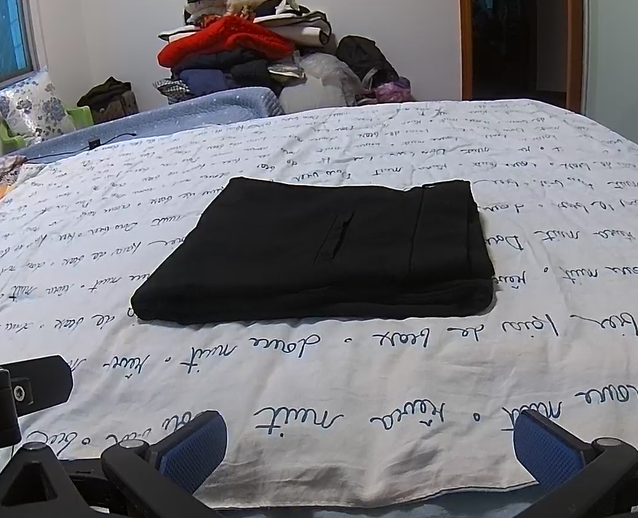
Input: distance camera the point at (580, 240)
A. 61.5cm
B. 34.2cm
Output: B
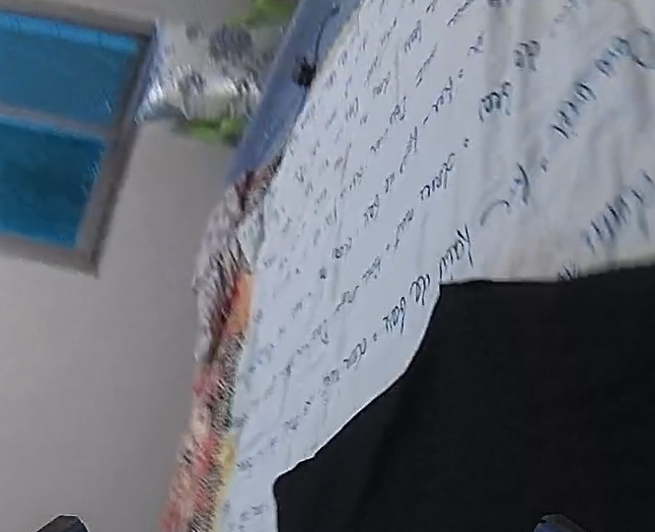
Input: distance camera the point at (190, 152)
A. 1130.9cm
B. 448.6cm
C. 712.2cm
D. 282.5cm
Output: D
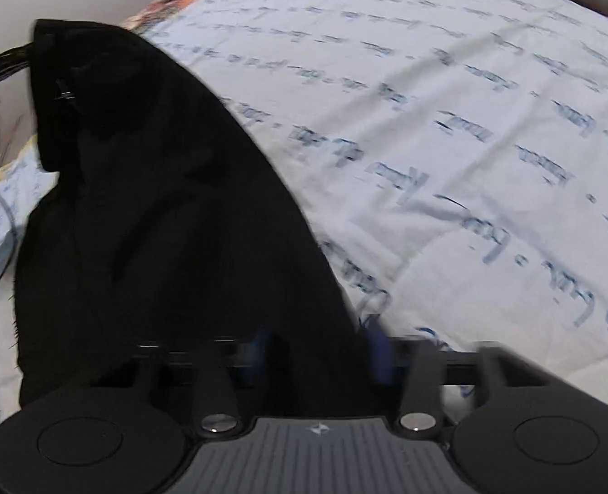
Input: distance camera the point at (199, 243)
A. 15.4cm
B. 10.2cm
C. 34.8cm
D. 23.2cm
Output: A
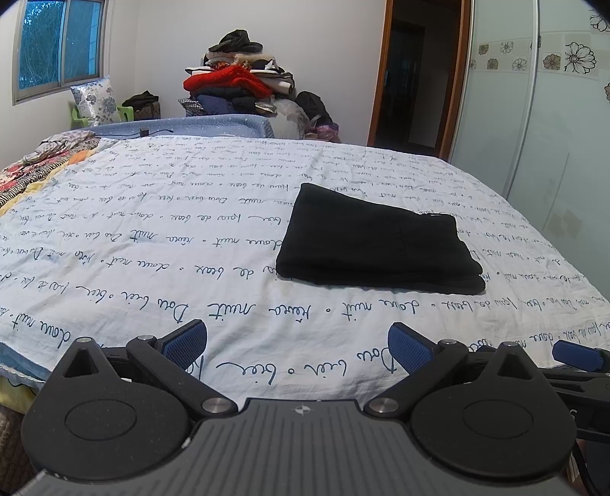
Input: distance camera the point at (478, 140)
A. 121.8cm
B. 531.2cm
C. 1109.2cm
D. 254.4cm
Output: A
